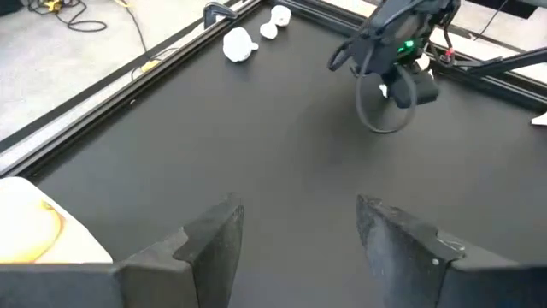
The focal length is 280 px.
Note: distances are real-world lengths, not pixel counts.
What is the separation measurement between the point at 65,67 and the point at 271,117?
1.940 meters

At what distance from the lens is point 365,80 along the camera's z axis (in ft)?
1.816

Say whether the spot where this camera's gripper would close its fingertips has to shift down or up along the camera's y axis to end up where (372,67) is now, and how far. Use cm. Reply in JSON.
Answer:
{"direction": "up", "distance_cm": 15.1}

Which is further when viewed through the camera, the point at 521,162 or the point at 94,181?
the point at 521,162

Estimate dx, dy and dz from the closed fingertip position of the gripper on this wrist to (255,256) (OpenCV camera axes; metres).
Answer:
(-0.036, 0.104, 0.235)

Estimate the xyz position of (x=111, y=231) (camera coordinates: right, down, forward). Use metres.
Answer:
(-0.208, 0.094, 0.347)

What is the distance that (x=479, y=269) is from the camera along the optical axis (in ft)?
0.168

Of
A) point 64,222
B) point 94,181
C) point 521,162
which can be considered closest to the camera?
point 64,222

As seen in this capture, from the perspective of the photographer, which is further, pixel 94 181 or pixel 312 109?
pixel 312 109

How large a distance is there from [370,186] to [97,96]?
1.777 metres

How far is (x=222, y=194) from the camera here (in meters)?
0.388

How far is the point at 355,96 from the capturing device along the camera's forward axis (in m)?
0.527

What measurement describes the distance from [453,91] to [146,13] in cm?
238.4

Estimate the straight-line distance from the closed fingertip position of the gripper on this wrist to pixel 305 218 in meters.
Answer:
0.277

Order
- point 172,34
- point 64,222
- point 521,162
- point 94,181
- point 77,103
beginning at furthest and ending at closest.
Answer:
point 172,34
point 77,103
point 521,162
point 94,181
point 64,222

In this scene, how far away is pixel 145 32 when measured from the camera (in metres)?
2.051

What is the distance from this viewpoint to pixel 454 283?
0.056 m

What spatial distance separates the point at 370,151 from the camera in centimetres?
45.2

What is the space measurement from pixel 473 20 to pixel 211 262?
3.376 ft

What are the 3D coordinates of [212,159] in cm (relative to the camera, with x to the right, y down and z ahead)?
(-9.6, 0.4, 41.9)

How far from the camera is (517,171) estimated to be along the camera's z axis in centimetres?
45.6

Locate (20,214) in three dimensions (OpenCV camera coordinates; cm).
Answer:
(-27.4, 6.1, 29.3)

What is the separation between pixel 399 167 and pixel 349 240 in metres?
0.155

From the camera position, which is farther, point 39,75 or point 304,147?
point 39,75

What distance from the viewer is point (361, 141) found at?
462 mm

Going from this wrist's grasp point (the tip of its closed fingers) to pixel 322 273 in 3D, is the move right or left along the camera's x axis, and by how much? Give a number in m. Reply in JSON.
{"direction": "right", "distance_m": 0.047}

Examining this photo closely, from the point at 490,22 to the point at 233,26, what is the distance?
0.736m
